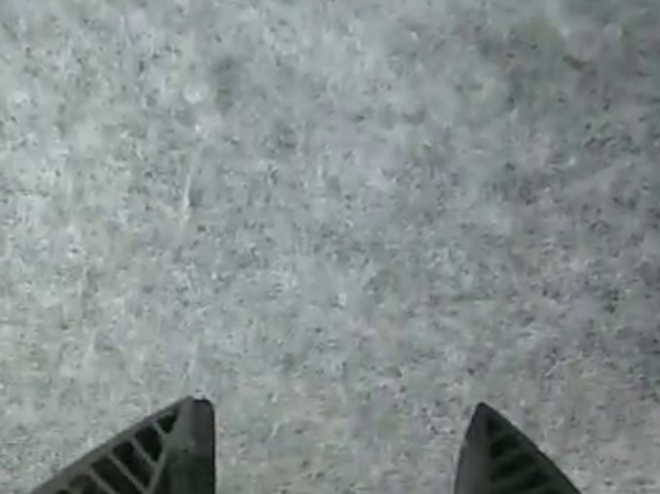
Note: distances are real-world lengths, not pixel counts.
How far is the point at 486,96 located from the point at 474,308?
5.3 cm

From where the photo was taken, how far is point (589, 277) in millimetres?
212

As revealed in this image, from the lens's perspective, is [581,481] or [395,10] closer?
[395,10]

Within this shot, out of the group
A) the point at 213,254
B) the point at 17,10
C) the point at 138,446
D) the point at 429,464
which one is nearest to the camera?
the point at 138,446

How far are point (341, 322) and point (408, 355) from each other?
0.066 ft

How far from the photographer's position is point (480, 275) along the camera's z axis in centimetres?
21.1

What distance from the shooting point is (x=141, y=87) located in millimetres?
189

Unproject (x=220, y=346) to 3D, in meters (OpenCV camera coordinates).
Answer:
(-0.028, 0.026, 0.216)

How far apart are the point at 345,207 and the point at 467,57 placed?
43 mm

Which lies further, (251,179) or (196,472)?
(251,179)

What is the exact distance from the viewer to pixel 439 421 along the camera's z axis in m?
0.228

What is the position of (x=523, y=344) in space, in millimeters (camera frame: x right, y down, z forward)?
(49, 25, 219)

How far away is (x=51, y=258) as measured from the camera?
205 mm

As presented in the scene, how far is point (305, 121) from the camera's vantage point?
7.64 inches

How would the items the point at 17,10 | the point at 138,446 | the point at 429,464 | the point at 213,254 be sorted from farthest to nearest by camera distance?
the point at 429,464 → the point at 213,254 → the point at 17,10 → the point at 138,446

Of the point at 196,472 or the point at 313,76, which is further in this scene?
the point at 313,76

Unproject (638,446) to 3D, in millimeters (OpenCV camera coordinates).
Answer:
(83, 54, 233)

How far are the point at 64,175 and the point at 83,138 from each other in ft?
0.035

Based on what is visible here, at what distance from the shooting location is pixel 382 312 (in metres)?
0.214

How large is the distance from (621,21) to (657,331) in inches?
3.09

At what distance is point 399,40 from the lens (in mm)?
188

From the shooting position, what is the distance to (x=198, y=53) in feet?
0.613

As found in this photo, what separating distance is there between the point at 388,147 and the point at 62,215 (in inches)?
3.10
